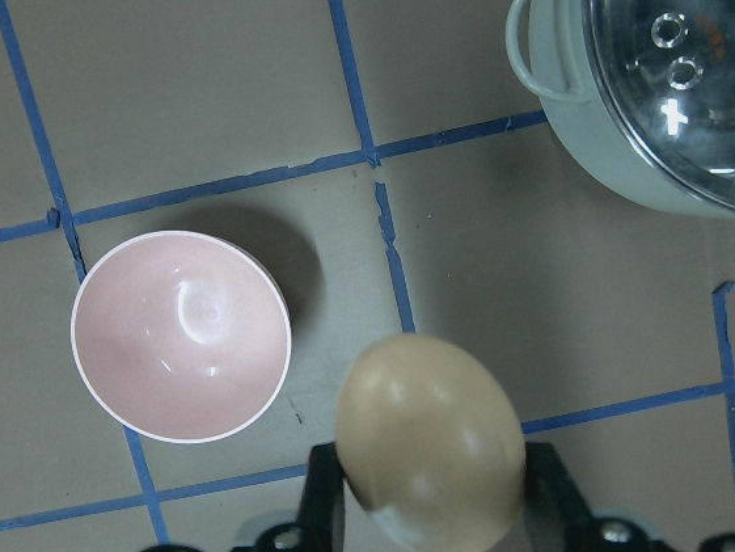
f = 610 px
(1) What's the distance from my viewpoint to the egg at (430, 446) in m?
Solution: 0.147
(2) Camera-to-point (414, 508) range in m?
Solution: 0.146
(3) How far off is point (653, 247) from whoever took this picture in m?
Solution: 0.452
